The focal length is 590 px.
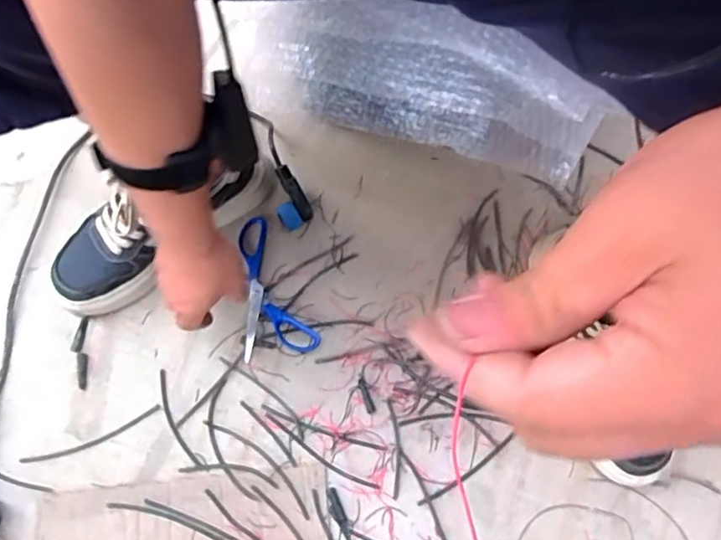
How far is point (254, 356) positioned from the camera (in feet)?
2.139

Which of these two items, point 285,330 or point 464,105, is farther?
point 285,330

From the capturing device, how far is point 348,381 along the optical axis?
647 millimetres

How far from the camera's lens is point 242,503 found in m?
0.614

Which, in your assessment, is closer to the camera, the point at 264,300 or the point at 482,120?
the point at 482,120

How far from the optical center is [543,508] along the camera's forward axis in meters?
0.610

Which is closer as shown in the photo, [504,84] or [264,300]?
[504,84]

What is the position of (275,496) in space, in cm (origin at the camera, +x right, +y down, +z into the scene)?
(-8.7, 23.4, 61.5)

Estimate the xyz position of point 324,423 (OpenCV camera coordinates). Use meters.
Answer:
(-0.038, 0.165, 0.636)

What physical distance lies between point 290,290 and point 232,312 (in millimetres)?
69

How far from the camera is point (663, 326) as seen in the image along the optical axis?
0.416ft

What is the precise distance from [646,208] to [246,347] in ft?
1.856

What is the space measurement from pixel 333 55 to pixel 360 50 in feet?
0.082

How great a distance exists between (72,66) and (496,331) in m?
0.276

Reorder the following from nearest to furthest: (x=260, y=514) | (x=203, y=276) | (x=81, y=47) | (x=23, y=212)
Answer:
(x=81, y=47) < (x=203, y=276) < (x=260, y=514) < (x=23, y=212)

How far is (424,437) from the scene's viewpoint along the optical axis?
0.628 meters

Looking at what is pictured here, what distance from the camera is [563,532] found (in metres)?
0.601

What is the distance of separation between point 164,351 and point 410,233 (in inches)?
12.24

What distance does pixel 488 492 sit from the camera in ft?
2.036

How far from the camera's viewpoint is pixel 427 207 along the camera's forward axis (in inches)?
27.83

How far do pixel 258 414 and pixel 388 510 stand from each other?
17.0 cm

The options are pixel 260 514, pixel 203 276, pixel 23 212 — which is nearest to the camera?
pixel 203 276

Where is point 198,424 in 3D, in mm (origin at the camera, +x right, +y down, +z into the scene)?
(-174, 166, 636)
